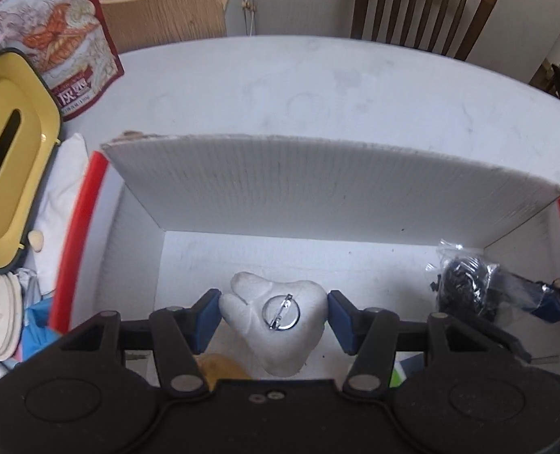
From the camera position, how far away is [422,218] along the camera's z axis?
17.6 cm

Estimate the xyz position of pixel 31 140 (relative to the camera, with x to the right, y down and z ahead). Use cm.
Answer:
(-23.3, -8.1, 20.3)

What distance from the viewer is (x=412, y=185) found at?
5.75 inches

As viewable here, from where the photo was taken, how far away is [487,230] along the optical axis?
181mm

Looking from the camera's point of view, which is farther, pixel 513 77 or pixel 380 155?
pixel 513 77

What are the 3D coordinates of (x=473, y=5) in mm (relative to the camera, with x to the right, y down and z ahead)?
(596, -678, 589)

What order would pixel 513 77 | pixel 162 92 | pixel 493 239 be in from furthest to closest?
pixel 513 77
pixel 162 92
pixel 493 239

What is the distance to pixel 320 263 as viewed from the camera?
0.212m

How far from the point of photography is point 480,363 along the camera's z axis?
5.7 centimetres

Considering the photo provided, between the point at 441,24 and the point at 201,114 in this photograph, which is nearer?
the point at 201,114

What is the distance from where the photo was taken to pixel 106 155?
13.2 cm

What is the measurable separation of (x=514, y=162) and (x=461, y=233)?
16.1cm

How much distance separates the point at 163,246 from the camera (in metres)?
0.216

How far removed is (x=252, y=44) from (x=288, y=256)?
0.846ft

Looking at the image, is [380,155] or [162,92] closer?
[380,155]

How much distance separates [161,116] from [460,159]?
0.261 metres

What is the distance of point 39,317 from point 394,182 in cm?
25.2

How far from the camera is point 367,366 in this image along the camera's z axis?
6.5 centimetres

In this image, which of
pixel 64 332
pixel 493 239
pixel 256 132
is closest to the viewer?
pixel 64 332

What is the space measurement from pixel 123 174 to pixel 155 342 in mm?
107

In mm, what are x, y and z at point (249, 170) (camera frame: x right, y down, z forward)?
(-15, -28, 147)

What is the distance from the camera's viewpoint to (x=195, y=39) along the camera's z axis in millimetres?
326

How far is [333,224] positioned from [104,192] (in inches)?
5.43
